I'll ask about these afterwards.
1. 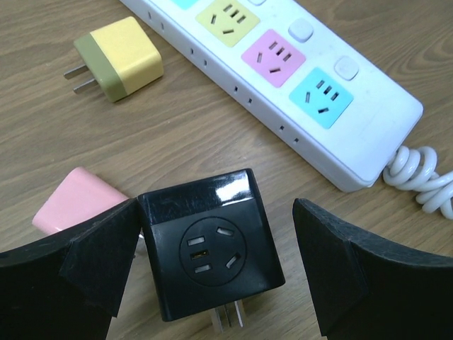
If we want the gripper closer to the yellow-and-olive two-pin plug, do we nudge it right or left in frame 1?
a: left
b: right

a: left

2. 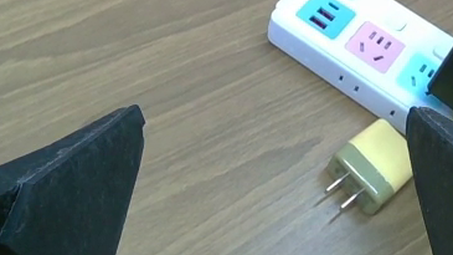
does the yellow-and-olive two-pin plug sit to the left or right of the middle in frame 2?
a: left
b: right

b: right

